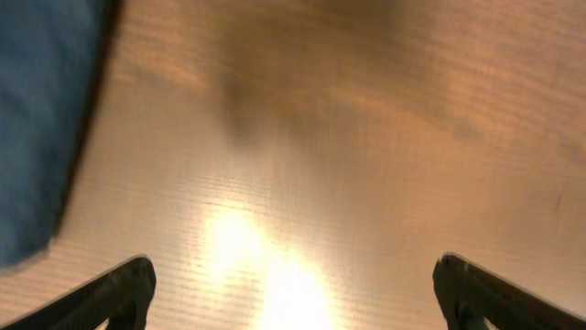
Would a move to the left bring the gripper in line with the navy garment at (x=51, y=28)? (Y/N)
Y.
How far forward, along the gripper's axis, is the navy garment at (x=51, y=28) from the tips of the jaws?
About 0.097 metres.
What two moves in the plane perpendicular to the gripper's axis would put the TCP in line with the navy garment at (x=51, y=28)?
0.125 metres to the left, then 0.069 metres up.
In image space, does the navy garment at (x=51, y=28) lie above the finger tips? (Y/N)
Y.
